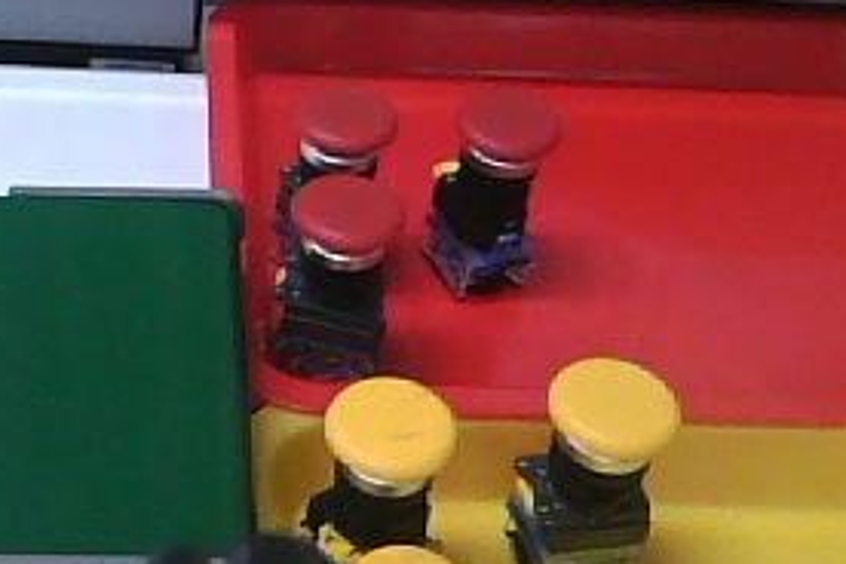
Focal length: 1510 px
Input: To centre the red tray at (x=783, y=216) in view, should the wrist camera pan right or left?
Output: right
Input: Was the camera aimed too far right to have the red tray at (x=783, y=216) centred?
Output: no
